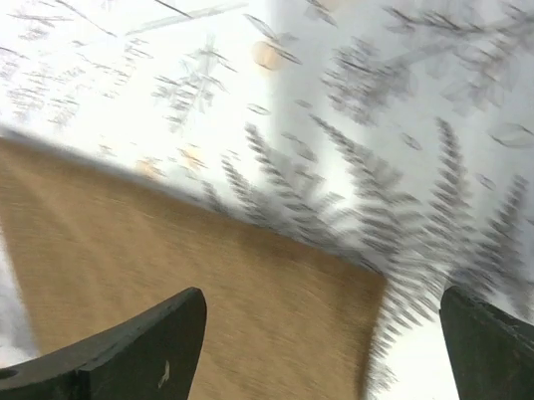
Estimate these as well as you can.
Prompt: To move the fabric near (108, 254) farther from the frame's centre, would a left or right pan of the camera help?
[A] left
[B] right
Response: B

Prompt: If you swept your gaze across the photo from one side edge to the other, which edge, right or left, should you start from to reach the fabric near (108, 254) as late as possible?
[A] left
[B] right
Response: B

